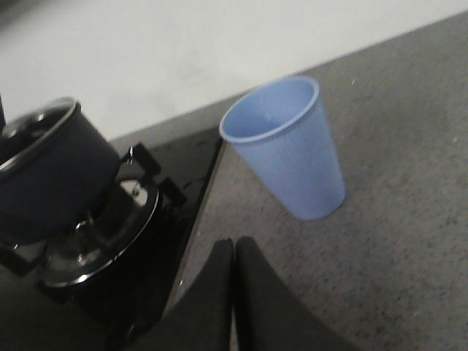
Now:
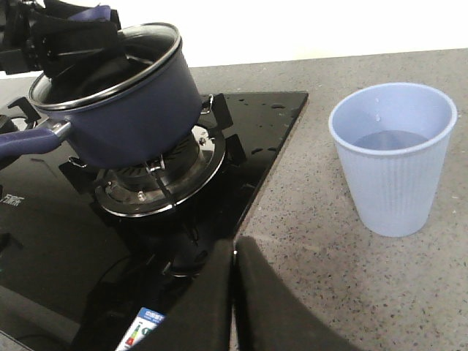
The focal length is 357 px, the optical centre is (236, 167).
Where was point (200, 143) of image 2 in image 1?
[134, 195]
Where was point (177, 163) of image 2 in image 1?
[109, 217]
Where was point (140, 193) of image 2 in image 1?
[79, 257]
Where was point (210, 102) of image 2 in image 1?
[131, 153]
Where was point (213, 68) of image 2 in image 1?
[139, 129]
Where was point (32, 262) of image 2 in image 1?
out of view
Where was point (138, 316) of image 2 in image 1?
out of view
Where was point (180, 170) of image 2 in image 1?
[115, 224]
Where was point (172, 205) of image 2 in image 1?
[112, 259]
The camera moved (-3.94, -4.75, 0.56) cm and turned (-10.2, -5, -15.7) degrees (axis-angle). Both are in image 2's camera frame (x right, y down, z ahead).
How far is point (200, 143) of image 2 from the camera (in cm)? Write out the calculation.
In image 1: (134, 195)
Lens distortion: small
Without the rotation = (134, 195) rotated by (10.2, 5, 15.7) degrees = (171, 108)
Disparity in y = 108 − 143 = -35 px
Pixels from centre = 108 − 167 = -59 px
Depth = (focal length × move down − pixels from centre × move ahead) / disparity = (357 × (-4.75) − (-59) × 0.56) / (-35) = (-1695.75 − (-33.04)) / (-35) = -1662.71 / (-35) = 47.5 cm
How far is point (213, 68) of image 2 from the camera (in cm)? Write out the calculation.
In image 1: (139, 129)
Lens distortion: small
Without the rotation = (139, 129) rotated by (10.2, 5, 15.7) degrees = (191, 43)
Disparity in y = 43 − 68 = -25 px
Pixels from centre = 43 − 167 = -124 px
Depth = (focal length × move down − pixels from centre × move ahead) / disparity = (357 × (-4.75) − (-124) × 0.56) / (-25) = (-1695.75 − (-69.44)) / (-25) = -1626.31 / (-25) = 65.1 cm
